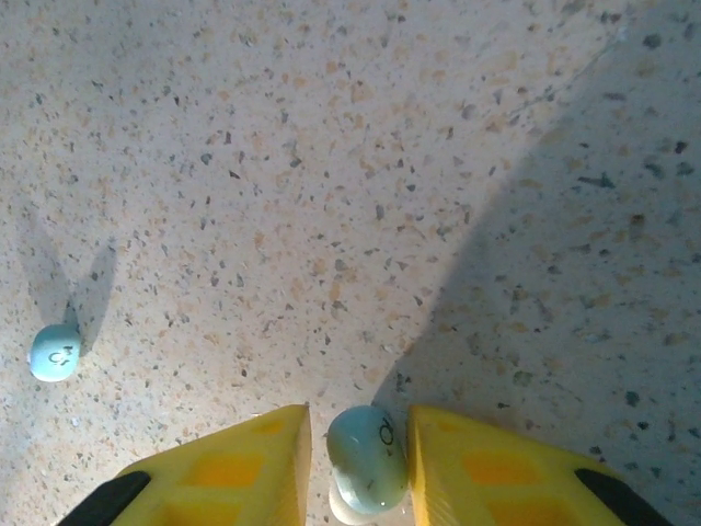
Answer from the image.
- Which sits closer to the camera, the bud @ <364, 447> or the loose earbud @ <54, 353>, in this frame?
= bud
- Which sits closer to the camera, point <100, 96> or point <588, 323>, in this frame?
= point <588, 323>
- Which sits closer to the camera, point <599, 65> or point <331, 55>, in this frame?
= point <599, 65>
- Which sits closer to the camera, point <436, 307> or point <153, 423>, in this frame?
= point <436, 307>
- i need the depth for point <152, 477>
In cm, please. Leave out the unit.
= 6.2
